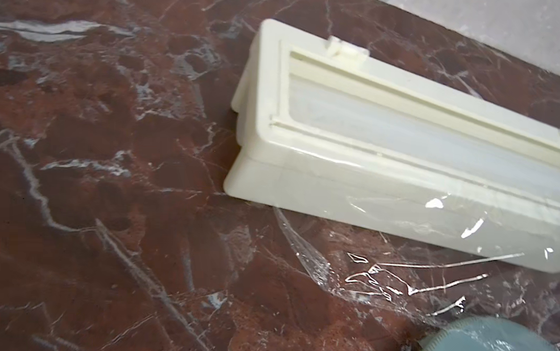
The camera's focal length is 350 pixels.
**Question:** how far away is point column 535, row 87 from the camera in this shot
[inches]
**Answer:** 21.3 inches

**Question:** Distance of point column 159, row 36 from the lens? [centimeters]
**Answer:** 29.9 centimeters

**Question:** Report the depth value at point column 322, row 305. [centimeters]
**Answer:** 25.5 centimeters

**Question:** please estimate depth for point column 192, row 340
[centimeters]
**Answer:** 20.4 centimeters

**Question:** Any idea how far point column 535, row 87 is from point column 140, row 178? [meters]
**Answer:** 0.537 meters

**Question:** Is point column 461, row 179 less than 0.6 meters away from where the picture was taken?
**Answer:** Yes

